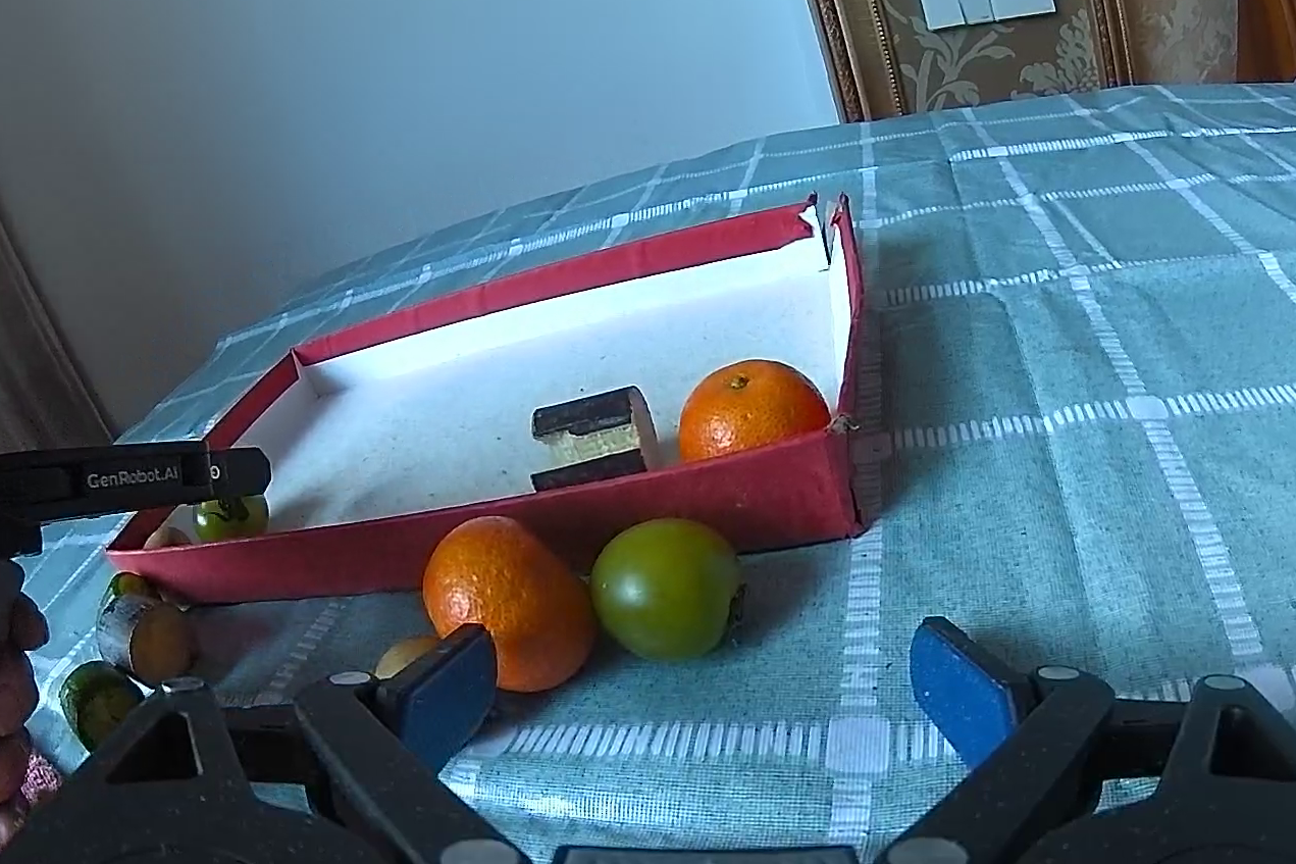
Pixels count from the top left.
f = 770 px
<question>In the image, should the cut eggplant stub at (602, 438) move up or down to reach the dark green fruit at (664, 585)?
A: up
B: down</question>
<answer>B: down</answer>
<question>Does the dark green fruit at (664, 585) span less than 8 centimeters in width?
A: Yes
B: No</question>
<answer>A: Yes</answer>
